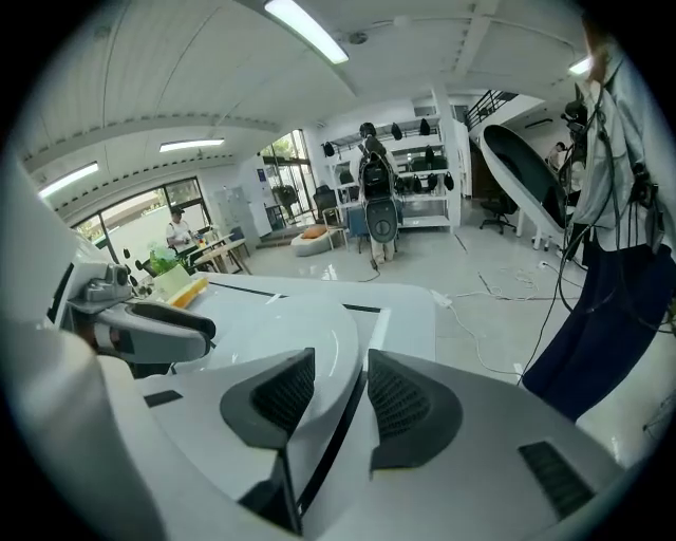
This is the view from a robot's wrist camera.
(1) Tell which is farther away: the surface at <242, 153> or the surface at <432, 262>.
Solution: the surface at <242, 153>
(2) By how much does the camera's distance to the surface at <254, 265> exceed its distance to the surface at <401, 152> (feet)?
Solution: approximately 3.4 feet
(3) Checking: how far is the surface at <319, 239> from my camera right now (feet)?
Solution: approximately 8.8 feet
